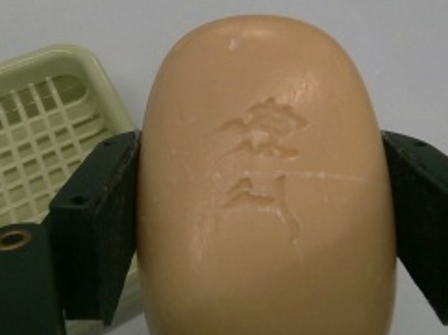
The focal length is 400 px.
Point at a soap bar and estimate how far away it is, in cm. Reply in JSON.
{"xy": [267, 250], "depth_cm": 7.1}
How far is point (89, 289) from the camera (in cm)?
6.9
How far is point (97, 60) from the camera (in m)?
0.19
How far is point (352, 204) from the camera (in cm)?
7.6
